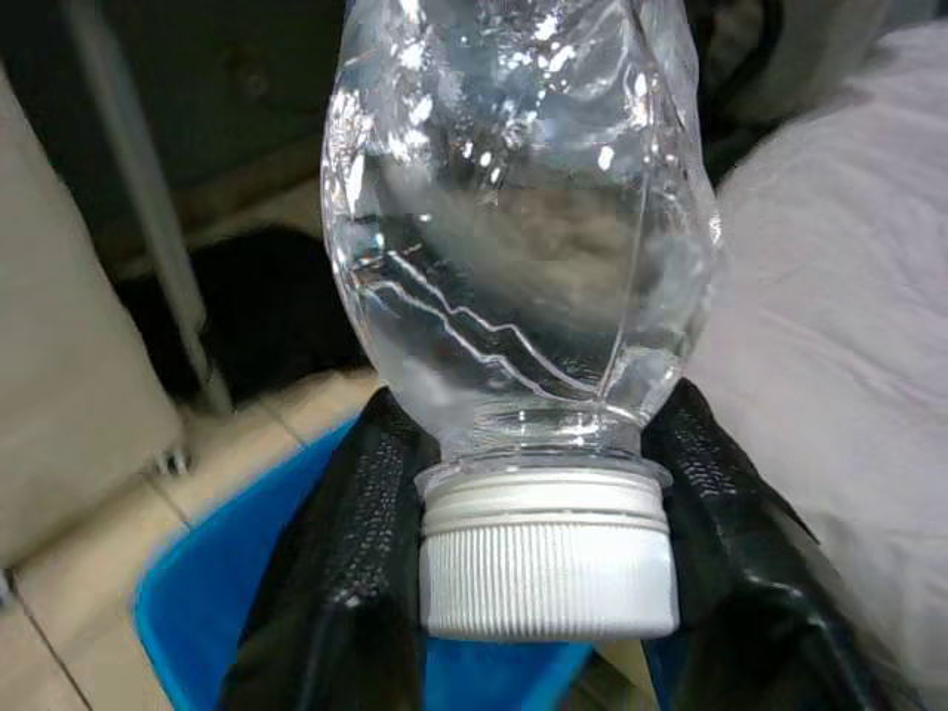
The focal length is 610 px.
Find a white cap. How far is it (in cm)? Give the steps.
Pixel: (547, 554)
Endpoints: (421, 549), (671, 552)
Span in the image = √((671 − 421)² + (552 − 549)²) = 250 px
Real span ≈ 2.6 cm
Depth = focal length × real span ÷ span in the image = 610 × 2.6 ÷ 250 = 6.3 cm
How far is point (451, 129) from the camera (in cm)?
7.6
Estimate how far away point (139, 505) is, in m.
0.869
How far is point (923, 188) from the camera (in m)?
0.599
